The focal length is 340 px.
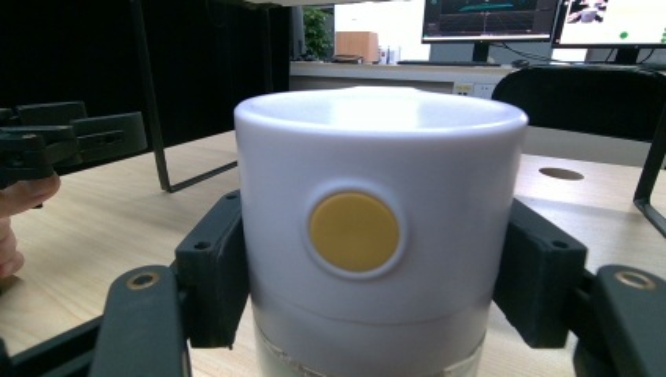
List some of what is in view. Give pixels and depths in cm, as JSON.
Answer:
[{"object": "jar", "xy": [382, 236], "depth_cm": 5.9}, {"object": "yellow round button", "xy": [354, 231], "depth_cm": 6.0}]

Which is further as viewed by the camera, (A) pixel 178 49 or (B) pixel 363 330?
(A) pixel 178 49

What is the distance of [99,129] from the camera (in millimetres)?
230

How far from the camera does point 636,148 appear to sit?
3.997 feet

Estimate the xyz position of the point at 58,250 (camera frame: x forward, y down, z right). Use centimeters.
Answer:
(28.4, 5.2, -22.9)

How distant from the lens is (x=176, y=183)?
433 mm

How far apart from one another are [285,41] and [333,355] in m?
1.616

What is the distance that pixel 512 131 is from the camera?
61 mm

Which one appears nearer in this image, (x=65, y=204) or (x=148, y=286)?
(x=148, y=286)

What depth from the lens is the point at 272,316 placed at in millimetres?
76

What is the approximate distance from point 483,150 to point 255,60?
1.613 metres

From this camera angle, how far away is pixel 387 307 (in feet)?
0.211

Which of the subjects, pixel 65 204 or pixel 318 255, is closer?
pixel 318 255

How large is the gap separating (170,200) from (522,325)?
38.0cm

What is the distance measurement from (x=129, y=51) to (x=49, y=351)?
1563 millimetres

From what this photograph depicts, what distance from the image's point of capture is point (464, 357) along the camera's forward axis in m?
0.075

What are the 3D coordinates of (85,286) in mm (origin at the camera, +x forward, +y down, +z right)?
(241, 70, -175)

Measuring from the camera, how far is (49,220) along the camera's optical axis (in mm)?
334
